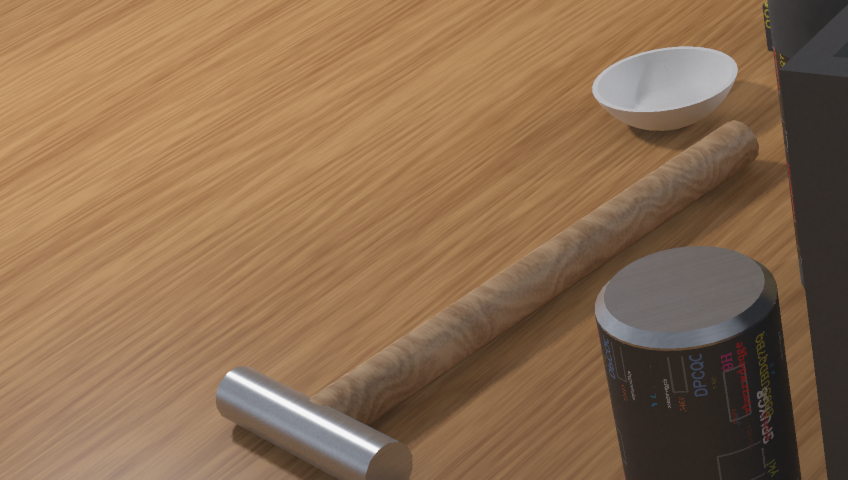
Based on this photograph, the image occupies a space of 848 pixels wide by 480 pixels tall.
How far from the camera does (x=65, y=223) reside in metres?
1.097

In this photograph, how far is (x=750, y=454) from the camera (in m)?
0.665

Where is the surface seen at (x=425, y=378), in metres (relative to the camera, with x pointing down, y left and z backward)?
(0.064, -0.001, -0.855)

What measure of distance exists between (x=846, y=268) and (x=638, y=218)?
0.326m

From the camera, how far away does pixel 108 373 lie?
93.6cm

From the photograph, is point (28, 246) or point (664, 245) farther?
point (28, 246)

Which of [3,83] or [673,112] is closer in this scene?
[673,112]

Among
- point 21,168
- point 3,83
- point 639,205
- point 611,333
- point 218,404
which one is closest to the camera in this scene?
point 611,333

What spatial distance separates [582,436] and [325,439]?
112 mm

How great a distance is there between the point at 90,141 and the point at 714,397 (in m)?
0.641

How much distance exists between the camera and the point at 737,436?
0.660m

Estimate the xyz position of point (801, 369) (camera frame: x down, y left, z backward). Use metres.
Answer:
(0.057, -0.167, -0.819)

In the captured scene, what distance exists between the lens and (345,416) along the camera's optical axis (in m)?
0.815

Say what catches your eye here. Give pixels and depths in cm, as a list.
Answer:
- hammer (468, 323): 86.8 cm

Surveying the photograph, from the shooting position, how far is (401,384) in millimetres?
845

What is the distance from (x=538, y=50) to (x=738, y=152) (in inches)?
9.40

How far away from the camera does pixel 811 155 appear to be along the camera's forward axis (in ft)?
1.935

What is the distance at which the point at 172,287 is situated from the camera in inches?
39.42
